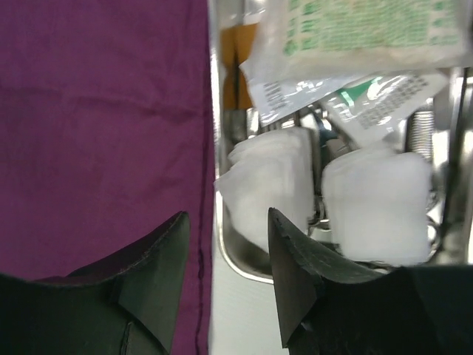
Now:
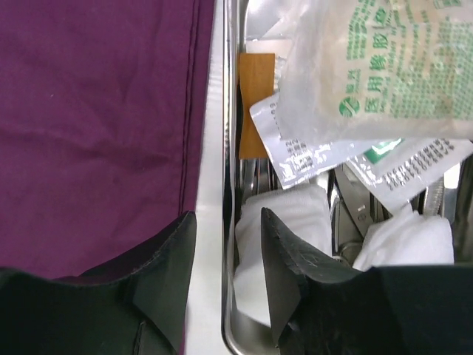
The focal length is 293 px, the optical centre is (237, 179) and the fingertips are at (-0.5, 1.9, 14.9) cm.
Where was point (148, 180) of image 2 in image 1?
[184, 129]
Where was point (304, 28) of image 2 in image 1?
out of view
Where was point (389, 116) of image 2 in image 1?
[322, 51]
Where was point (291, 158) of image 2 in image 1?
[269, 101]
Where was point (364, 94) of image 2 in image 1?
[301, 36]
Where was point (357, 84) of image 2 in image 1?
[295, 29]
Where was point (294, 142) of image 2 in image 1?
[272, 88]
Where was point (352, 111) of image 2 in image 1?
[292, 51]
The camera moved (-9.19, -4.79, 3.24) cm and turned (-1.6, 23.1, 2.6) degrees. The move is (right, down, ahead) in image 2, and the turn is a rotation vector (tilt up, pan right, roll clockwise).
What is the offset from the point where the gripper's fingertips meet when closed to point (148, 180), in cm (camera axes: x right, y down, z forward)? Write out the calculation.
In image 1: (184, 129)
Lens distortion: small
Corrected for the turn = (184, 129) rotated by (1.6, -23.1, -2.6) degrees = (40, 117)
Disparity in x = 40 − 148 = -108 px
Pixels from centre = 40 − 237 = -197 px
Depth = (focal length × move right − pixels from centre × move ahead) ÷ disparity = (293 × (-9.19) − (-197) × 3.24) ÷ (-108) = (-2692.67 − (-638.28)) ÷ (-108) = -2054.39 ÷ (-108) = 19.0 cm
Right of the camera = (x − centre x) × depth ÷ focal length = (148 − 237) × 19.0 ÷ 293 = -5.8 cm
Down from the camera = (y − centre y) × depth ÷ focal length = (180 − 179) × 19.0 ÷ 293 = 0.1 cm
From the fingertips = (right, down, depth) − fingertips = (-5.8, 0.1, 19.0) − (-0.5, 1.9, 14.9) = (-5.3, -1.8, 4.1) cm
Would closing now pinch that exact spot? no
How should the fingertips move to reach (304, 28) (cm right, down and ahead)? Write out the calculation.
In image 1: out of view, so can't triangulate
Depth by eye ≈ 14.3 cm
Right of the camera = (x − centre x) × depth ÷ focal length = (304 − 237) × 14.3 ÷ 293 = 3.3 cm
Down from the camera = (y − centre y) × depth ÷ focal length = (28 − 179) × 14.3 ÷ 293 = -7.4 cm
From the fingertips = (right, down, depth) − fingertips = (3.3, -7.4, 14.3) − (-0.5, 1.9, 14.9) = (3.8, -9.3, -0.6) cm
Would closing now pinch that exact spot? no
